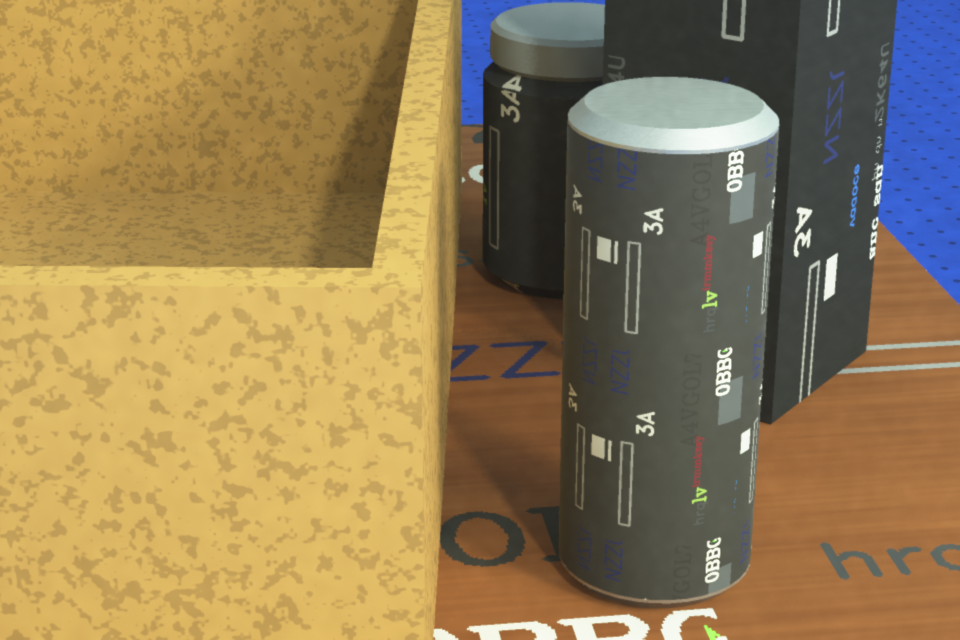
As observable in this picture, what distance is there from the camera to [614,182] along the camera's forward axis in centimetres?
47.0

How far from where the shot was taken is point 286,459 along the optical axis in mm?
424

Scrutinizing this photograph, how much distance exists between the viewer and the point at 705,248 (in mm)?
472

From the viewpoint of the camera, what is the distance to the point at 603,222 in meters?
0.476

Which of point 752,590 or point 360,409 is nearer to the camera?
point 360,409

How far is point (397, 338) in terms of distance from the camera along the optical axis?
0.413 meters

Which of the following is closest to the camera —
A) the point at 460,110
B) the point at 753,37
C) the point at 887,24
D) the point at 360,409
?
the point at 360,409

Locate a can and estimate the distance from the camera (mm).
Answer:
[664, 336], 480 mm

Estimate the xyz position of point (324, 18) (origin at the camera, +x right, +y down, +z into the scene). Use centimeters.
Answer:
(-6.3, -12.2, 78.2)

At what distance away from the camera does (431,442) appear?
478mm

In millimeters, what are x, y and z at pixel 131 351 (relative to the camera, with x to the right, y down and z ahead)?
(-75, 7, 415)

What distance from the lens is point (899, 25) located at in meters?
4.074

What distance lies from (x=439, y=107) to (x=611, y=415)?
100 millimetres

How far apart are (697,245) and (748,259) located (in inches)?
0.65

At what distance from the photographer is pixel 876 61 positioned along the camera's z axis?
61.8 centimetres

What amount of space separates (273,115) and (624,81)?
0.323m

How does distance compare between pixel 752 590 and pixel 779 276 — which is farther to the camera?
pixel 779 276

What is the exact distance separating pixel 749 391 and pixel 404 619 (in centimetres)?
11.6
